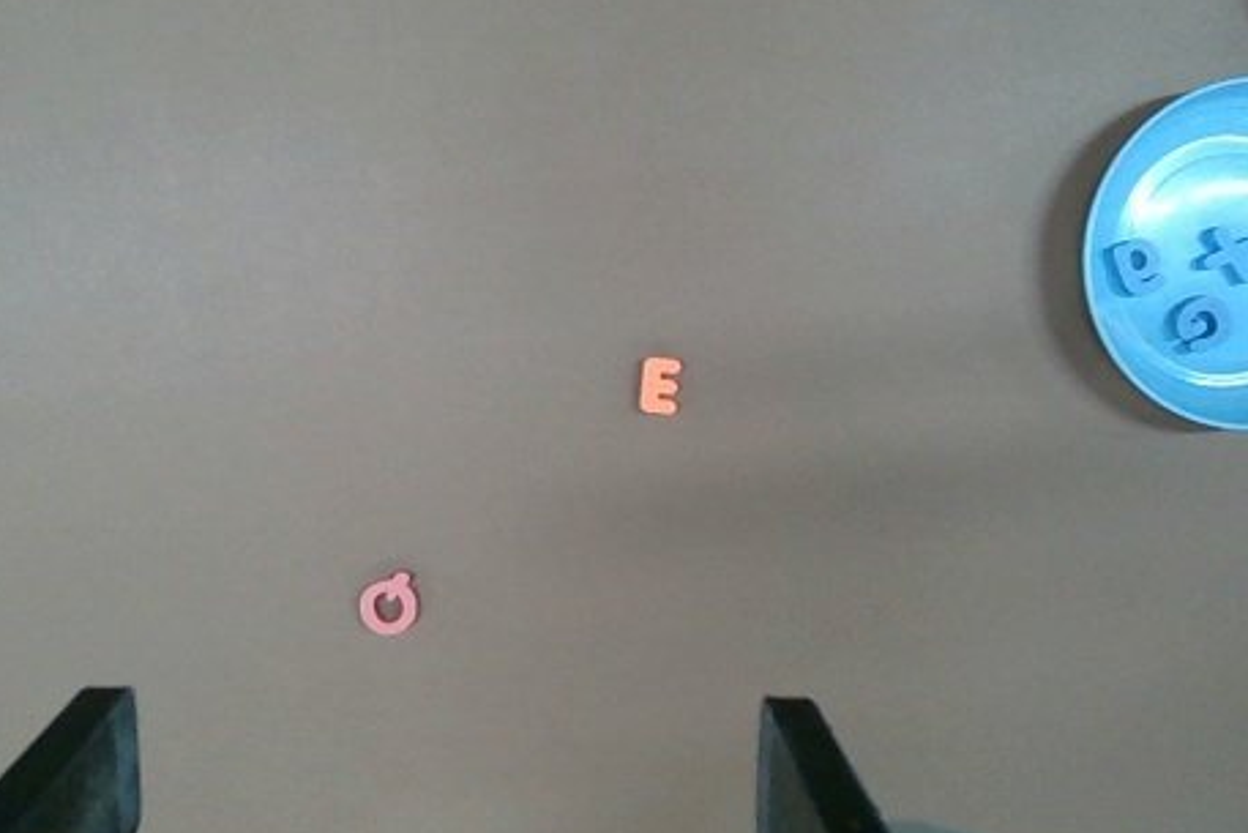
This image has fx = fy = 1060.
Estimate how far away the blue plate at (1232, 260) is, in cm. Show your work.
Real size ≈ 19.6 cm
Edges: (1232, 80), (1232, 427)
Size in the image = 427 − 80 = 347 px
Depth = focal length × real size / size in the image = 1060 × 19.6 / 347 = 59.9 cm
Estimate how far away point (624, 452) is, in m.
0.617
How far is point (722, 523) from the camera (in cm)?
62.0
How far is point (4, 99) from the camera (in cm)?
60.1
